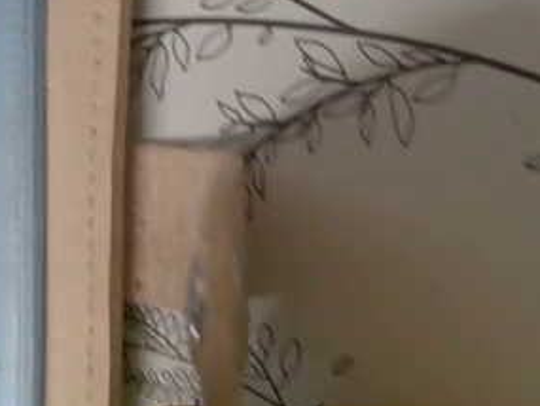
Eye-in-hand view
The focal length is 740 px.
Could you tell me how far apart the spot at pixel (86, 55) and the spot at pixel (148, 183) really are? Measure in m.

About 0.019 m

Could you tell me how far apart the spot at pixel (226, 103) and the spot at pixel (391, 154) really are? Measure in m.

About 0.023 m

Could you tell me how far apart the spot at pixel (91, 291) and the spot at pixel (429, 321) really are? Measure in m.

About 0.045 m

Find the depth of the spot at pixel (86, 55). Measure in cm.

About 9.9 cm

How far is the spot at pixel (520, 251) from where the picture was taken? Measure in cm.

About 8.5 cm

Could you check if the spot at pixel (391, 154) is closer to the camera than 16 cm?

Yep

